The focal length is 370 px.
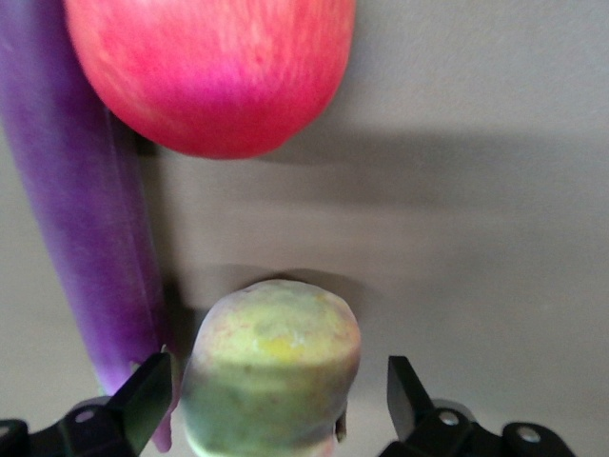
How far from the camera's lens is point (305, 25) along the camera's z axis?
81 mm

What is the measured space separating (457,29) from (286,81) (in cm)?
8.6

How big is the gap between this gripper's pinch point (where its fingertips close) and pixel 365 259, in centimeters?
6.0

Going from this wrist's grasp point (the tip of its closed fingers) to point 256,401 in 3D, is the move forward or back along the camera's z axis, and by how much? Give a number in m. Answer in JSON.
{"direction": "back", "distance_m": 0.041}

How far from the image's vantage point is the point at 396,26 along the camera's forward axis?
0.135 metres

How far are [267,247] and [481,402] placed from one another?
0.472 feet

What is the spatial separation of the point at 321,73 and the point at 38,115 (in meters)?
0.092

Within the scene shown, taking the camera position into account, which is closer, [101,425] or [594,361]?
[101,425]

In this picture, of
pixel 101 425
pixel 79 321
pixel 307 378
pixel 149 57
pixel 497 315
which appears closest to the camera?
pixel 149 57

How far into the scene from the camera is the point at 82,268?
142mm

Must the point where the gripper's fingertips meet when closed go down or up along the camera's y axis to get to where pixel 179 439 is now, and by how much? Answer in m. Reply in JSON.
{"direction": "down", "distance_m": 0.066}

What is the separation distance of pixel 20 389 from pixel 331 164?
22.0 cm

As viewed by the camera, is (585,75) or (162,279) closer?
(585,75)

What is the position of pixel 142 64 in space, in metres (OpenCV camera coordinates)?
(-0.036, -0.036, 0.080)

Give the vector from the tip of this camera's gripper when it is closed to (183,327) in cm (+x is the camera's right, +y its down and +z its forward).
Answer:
(-5.3, -0.9, 2.5)

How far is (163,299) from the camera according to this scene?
17.3cm

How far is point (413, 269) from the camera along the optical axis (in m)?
0.171

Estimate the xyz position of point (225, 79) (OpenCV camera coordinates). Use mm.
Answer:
(-18, -33, 82)

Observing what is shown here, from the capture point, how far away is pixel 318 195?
16.0 cm

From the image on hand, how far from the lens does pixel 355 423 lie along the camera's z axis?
8.17 inches

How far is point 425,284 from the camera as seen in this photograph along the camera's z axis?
0.173m

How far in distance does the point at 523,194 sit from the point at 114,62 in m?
0.156

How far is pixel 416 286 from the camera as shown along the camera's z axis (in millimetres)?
174

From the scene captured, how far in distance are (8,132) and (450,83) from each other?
15.8cm

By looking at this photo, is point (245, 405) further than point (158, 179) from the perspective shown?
No

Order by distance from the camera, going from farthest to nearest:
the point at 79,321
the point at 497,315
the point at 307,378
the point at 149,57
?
the point at 497,315, the point at 79,321, the point at 307,378, the point at 149,57

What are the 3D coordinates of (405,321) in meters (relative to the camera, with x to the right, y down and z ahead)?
(0.049, 0.045, 0.181)
